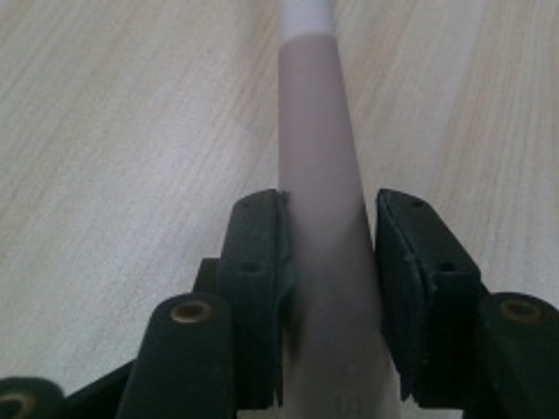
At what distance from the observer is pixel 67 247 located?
112mm

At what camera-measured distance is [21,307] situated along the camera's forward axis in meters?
0.107

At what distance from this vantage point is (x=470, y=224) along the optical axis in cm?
12.2

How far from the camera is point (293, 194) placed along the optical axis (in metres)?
0.093

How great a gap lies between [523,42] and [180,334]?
0.427 ft

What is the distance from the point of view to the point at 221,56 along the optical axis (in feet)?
0.431

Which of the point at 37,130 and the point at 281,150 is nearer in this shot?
the point at 281,150

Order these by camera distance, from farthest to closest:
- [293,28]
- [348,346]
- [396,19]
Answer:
[396,19] → [293,28] → [348,346]

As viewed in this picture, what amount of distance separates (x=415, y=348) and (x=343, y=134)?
0.139 ft

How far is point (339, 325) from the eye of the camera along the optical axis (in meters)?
0.082

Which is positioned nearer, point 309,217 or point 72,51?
point 309,217

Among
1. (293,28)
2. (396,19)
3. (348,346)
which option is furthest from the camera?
(396,19)

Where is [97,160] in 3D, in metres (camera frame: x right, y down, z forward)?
(-0.043, -0.012, 0.119)

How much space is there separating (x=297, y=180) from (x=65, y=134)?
0.207ft

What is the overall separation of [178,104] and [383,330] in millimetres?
76

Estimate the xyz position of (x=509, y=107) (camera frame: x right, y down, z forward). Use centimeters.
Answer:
(6.2, -2.8, 13.4)

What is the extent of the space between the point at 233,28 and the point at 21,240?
0.075 meters

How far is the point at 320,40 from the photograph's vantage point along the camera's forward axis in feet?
0.350

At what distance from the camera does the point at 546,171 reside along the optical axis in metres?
0.129

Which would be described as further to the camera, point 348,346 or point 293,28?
point 293,28

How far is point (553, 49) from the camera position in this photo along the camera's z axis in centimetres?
14.2

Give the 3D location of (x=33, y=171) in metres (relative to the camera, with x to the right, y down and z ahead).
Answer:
(-0.058, -0.009, 0.117)
